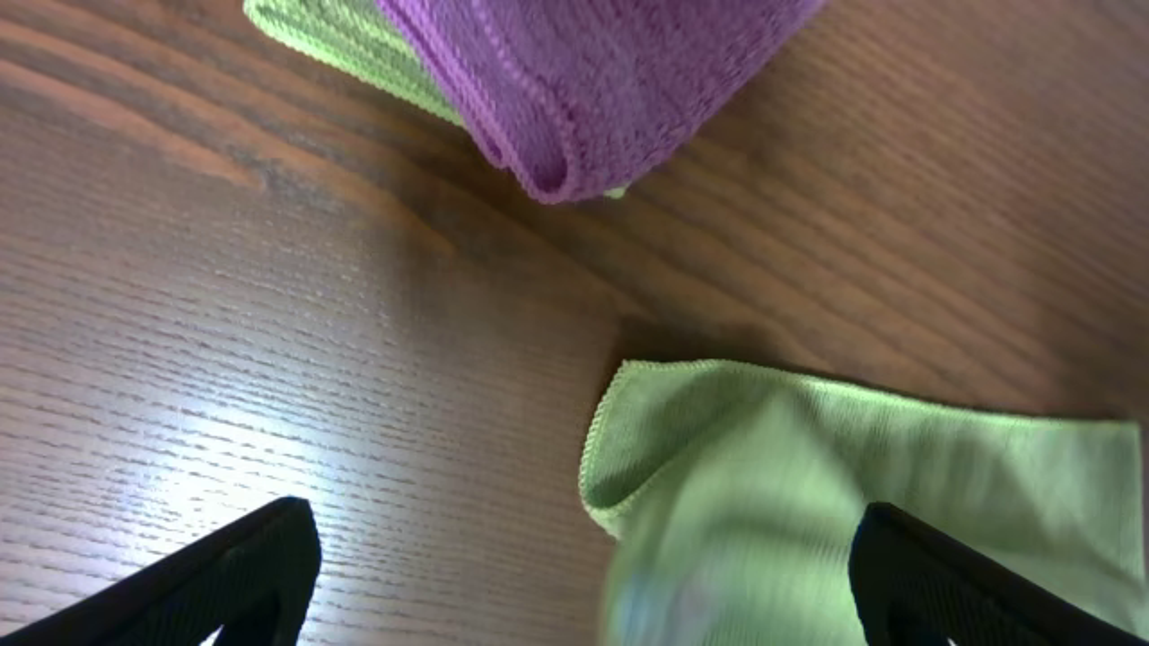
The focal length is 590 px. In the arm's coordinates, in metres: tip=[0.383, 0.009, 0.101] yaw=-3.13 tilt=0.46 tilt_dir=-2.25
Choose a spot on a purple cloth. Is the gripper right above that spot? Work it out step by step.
Purple cloth: at (584, 81)
Spot straight below the gripper: (479, 387)
Gap right in the image ≈ 0.016 m
Gap up in the image ≈ 0.085 m
Image right, in the arm's axes = (cos(yaw), sin(yaw)) = (cos(-3.13), sin(-3.13)) = (-1.000, -0.012)
Image up, in the arm's axes = (-sin(yaw), cos(yaw)) = (0.012, -1.000)
Move = gap right * image right + gap up * image up = 0.016 * (-1.000, -0.012) + 0.085 * (0.012, -1.000) = (-0.015, -0.085) m
Target = tip + move = (0.383, 0.009) + (-0.015, -0.085) = (0.368, -0.076) m
Length of the move = sqrt((-0.015)^2 + (-0.085)^2) = 0.086 m
Lined up (within 0.02 m)? 0.086 >= 0.02, so no
